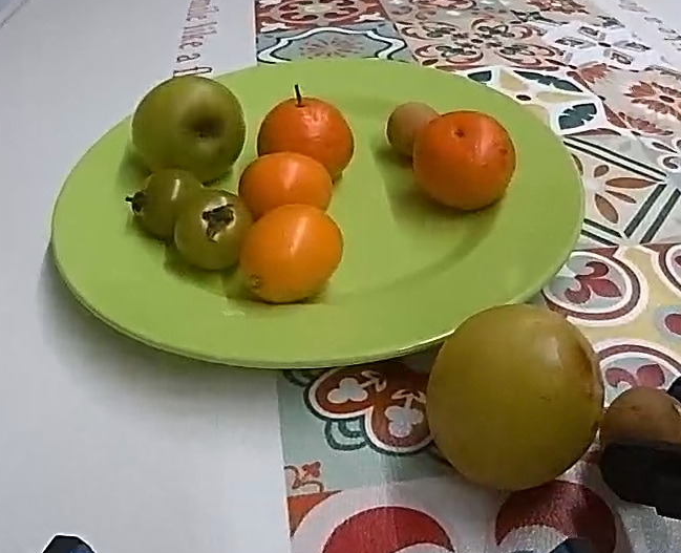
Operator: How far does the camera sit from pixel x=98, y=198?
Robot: Relative to the camera, pixel x=98, y=198 sits at a depth of 10.5 in.
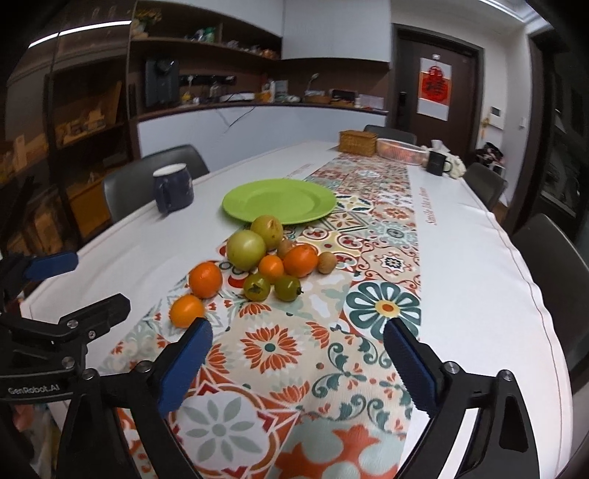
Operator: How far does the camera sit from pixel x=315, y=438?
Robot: Relative to the camera, pixel x=315, y=438 sits at a depth of 5.1 in.
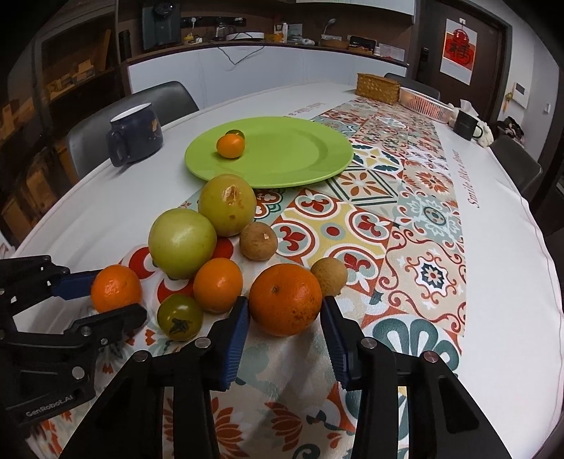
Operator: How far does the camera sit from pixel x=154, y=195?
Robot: Relative to the camera, pixel x=154, y=195 sits at a depth of 8.7 in.
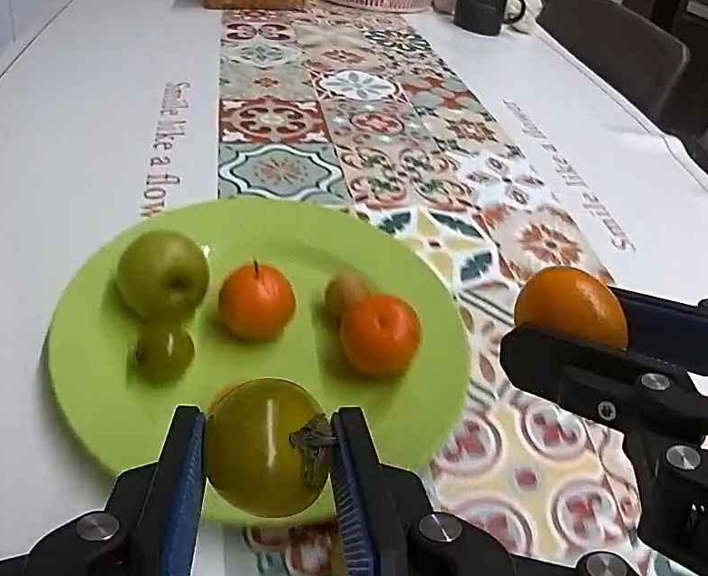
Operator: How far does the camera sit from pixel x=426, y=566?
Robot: Relative to the camera, pixel x=426, y=566 sits at a depth of 3.0 in.
